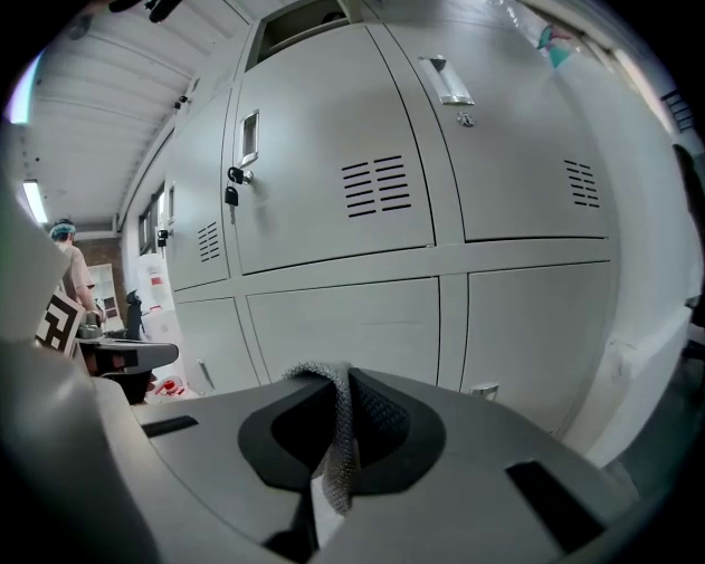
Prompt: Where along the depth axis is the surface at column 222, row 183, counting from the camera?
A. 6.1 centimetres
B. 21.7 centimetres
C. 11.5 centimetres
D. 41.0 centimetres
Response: B. 21.7 centimetres

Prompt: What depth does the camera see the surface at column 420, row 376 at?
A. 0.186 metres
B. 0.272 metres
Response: A. 0.186 metres

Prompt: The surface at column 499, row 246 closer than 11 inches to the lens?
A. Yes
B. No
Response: A. Yes

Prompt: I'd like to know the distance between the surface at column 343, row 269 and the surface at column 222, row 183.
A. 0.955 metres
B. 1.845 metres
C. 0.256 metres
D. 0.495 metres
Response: C. 0.256 metres

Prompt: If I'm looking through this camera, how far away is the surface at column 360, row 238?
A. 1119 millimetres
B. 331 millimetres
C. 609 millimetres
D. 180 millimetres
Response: D. 180 millimetres

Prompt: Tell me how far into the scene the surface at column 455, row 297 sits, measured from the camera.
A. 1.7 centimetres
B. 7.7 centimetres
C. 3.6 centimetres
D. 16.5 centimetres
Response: D. 16.5 centimetres

